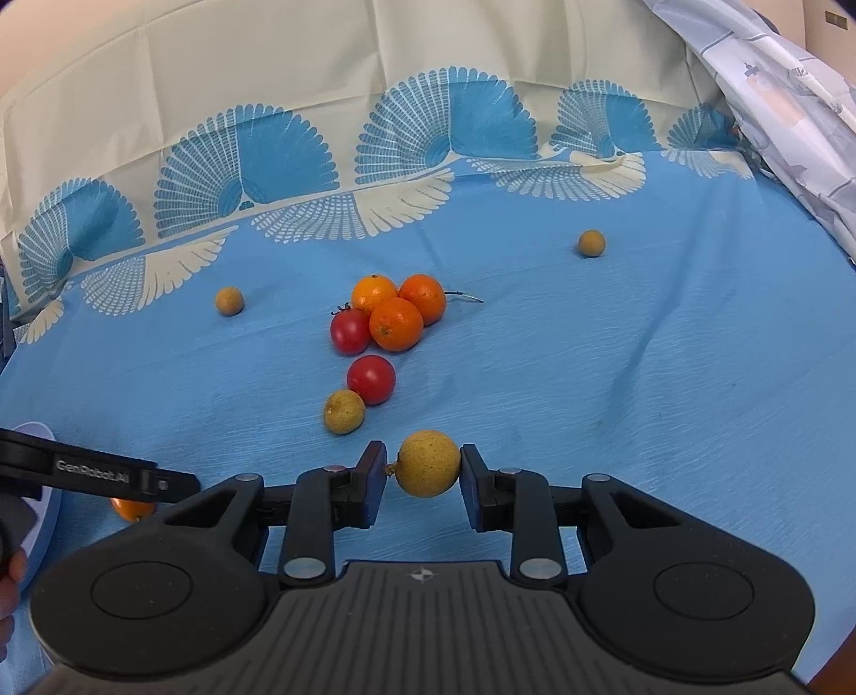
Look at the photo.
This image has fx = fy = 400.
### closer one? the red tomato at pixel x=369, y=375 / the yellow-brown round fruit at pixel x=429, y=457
the yellow-brown round fruit

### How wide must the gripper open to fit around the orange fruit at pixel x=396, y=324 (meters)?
~0.036 m

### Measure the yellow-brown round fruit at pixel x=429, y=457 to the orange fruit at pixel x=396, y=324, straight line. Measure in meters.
~0.151 m

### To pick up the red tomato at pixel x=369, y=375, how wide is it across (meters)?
~0.031 m

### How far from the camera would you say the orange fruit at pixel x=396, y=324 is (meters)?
~0.269 m

